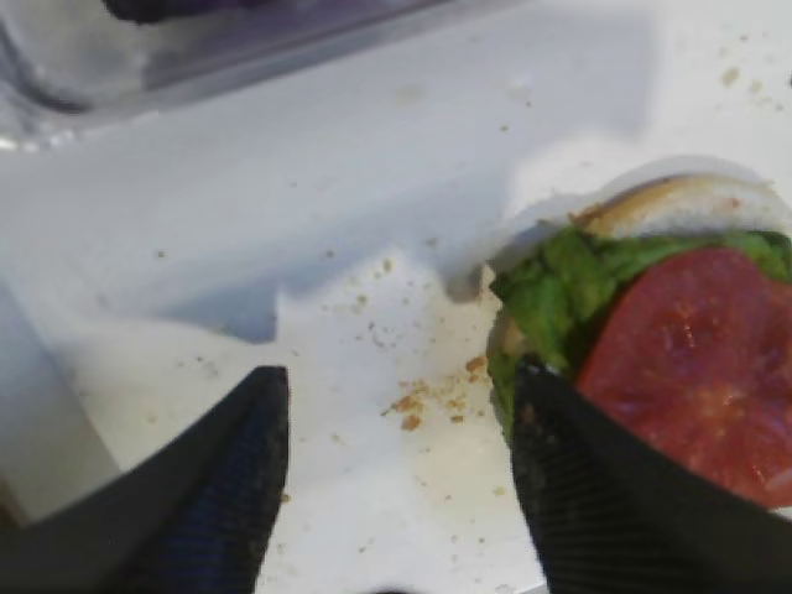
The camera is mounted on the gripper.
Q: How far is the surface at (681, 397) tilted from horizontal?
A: 16 degrees.
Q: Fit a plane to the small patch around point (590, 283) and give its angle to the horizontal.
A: 37 degrees.
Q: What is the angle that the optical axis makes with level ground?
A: 59 degrees.
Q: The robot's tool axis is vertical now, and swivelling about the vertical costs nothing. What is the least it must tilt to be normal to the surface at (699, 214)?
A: 2 degrees.
